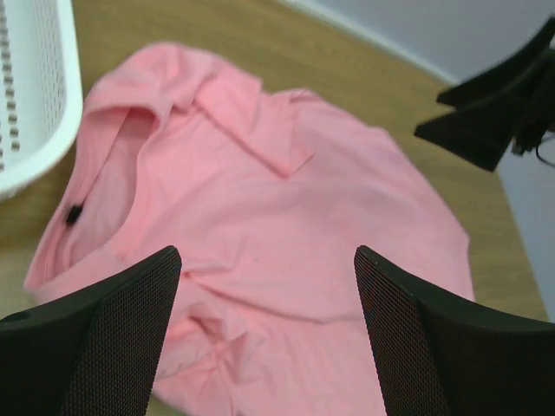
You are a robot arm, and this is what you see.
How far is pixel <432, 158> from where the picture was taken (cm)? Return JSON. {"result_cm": 60.7}
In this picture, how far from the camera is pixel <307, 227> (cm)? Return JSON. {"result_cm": 39.6}
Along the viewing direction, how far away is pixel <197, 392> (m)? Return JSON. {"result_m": 0.261}
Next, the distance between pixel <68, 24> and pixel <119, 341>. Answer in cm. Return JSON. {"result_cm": 23.0}
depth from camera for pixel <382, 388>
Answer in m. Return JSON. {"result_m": 0.115}
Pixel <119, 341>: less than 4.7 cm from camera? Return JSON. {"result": false}
